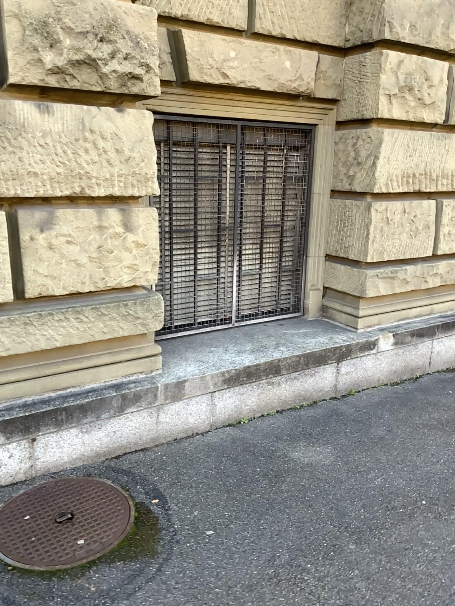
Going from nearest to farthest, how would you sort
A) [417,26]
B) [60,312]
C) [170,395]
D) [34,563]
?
[34,563], [60,312], [170,395], [417,26]

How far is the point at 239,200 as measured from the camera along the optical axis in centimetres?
387

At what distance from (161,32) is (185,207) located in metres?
1.13

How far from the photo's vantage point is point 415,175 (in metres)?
3.92

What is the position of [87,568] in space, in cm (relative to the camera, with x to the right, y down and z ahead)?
(-58, 110, 217)

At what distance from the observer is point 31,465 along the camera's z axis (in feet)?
8.85

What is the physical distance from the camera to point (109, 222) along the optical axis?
2.80 metres

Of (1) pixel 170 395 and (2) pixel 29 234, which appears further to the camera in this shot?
(1) pixel 170 395

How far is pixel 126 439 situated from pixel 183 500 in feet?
1.79

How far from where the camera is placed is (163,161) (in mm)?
3472

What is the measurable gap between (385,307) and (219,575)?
2631 millimetres

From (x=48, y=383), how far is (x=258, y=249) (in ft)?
6.46

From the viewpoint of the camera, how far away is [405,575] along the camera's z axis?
223cm

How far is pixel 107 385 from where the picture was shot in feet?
9.59

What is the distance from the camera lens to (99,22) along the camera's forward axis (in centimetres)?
249

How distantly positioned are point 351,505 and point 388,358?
1617mm

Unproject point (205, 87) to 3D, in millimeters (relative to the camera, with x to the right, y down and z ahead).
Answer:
(-142, -1358, 3259)

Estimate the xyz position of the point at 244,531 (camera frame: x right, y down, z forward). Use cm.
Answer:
(8, 106, 242)

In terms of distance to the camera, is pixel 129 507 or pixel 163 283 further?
pixel 163 283

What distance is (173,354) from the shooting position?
3520 mm

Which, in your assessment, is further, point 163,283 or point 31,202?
point 163,283

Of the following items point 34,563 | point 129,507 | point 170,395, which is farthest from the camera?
point 170,395

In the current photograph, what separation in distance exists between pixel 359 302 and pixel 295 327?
1.74 feet
